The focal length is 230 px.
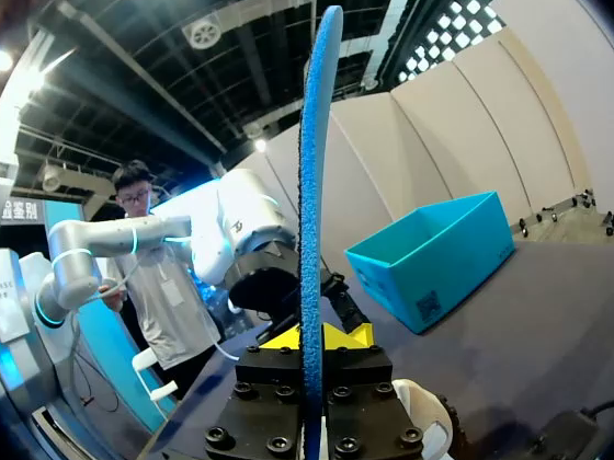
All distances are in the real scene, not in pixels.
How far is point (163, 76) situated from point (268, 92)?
104.53 inches

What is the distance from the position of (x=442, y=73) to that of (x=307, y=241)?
8.333ft

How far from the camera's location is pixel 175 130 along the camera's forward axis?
14.131ft

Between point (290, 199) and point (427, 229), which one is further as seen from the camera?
point (290, 199)

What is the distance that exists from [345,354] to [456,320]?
34.4 cm

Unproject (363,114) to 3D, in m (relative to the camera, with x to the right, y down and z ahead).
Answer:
(0.491, -1.034, 1.830)

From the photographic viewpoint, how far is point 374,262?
41.0 cm

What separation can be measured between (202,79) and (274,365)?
5.064m

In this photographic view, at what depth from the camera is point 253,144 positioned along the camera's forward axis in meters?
5.890

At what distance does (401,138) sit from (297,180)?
1.041 metres

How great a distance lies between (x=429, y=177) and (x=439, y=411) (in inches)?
85.40

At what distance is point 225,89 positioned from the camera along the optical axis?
13.649 ft

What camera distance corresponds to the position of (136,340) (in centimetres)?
194.3

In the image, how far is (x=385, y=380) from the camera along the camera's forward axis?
2.67 inches

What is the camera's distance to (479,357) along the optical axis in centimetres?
20.3

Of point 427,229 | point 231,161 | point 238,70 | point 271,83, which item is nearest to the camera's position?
point 427,229

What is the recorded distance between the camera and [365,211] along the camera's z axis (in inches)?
71.17

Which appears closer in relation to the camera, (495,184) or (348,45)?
(495,184)

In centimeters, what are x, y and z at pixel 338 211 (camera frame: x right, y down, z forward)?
(25.3, -14.8, 186.3)

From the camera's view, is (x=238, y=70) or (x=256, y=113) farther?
(x=256, y=113)

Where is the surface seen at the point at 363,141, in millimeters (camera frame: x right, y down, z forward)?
(464, -740, 1790)

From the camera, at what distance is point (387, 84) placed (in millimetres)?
4888

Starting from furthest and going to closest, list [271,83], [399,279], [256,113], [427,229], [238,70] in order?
[256,113] > [271,83] > [238,70] > [427,229] > [399,279]
